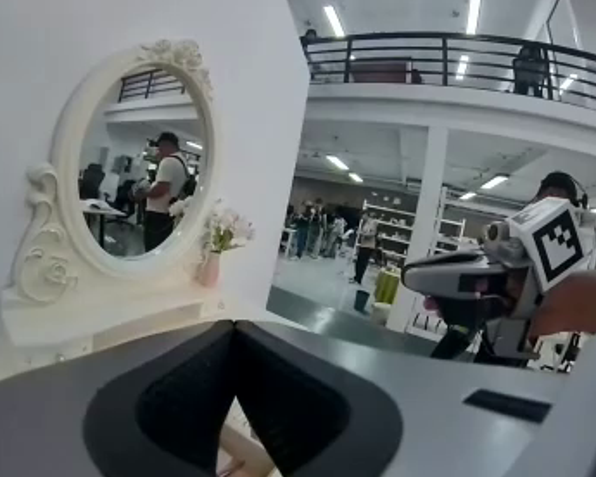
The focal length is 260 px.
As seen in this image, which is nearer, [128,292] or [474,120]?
[128,292]

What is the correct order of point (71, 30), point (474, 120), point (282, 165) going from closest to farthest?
point (71, 30), point (282, 165), point (474, 120)

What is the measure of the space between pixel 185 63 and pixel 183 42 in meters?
0.059

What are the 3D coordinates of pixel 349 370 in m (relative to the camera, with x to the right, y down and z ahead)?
(0.016, 0.038, 0.074)

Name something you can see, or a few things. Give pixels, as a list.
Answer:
- drawer (249, 464)

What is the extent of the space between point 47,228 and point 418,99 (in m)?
3.562

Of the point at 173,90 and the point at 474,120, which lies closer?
the point at 173,90

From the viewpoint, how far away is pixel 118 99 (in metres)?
0.463

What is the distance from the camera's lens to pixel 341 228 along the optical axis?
5.660 meters

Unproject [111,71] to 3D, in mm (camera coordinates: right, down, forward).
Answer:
(-403, -367, 405)

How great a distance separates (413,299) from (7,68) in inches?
144.03

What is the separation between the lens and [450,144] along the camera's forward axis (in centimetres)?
337.3

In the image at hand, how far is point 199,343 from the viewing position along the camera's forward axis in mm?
90

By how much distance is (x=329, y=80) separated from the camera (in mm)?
3351

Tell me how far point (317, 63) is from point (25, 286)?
4.030 meters

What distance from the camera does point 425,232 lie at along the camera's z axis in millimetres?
2965

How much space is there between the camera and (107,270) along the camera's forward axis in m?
0.553

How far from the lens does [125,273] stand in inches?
23.96
